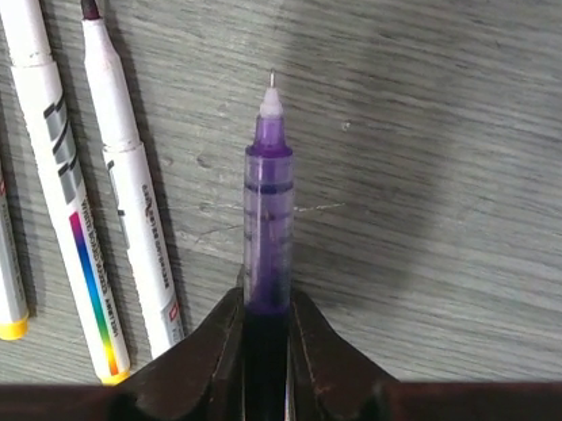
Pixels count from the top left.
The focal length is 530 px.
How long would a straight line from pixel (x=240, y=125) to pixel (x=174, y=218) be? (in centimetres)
3.3 centimetres
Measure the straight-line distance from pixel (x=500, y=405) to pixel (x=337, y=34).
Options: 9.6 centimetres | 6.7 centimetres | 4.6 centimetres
9.6 centimetres
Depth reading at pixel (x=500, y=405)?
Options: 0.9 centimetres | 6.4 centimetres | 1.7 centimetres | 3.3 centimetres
3.3 centimetres
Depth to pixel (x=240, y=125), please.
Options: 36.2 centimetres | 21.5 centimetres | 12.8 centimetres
12.8 centimetres
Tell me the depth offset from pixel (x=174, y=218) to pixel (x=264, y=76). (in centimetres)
-2.1 centimetres
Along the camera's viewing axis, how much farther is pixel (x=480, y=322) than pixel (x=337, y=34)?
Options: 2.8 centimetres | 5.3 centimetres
2.8 centimetres
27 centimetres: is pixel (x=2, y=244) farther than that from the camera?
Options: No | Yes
No
